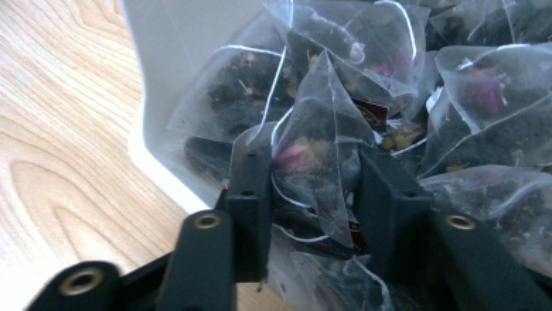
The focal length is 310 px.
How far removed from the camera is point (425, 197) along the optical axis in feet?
0.22

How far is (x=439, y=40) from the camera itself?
0.10m

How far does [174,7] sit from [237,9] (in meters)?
0.03

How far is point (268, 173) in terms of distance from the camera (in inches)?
3.15

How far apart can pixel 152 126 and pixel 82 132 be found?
0.09 metres

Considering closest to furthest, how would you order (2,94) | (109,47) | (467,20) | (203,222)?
(203,222)
(467,20)
(2,94)
(109,47)

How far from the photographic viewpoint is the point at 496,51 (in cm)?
8.0

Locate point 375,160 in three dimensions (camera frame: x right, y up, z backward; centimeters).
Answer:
(2.6, -0.1, -7.9)

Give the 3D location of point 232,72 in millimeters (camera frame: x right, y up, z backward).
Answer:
(-13, 25, -92)

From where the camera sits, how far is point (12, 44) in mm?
216

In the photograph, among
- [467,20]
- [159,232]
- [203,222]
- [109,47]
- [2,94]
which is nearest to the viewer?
[203,222]

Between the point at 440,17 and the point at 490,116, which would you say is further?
the point at 440,17

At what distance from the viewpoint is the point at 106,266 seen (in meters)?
0.06

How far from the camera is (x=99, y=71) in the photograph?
20.8 cm

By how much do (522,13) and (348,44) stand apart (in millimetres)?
53

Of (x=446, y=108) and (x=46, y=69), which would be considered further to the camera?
(x=46, y=69)

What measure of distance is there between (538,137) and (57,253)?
0.18 m

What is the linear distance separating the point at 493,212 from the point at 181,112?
9.8 centimetres

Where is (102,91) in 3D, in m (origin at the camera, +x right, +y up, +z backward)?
(-0.110, 0.041, -0.198)

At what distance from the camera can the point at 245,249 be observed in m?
0.07

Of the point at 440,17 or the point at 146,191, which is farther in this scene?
the point at 146,191

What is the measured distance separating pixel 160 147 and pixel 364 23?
8.1cm

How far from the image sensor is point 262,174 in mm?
78
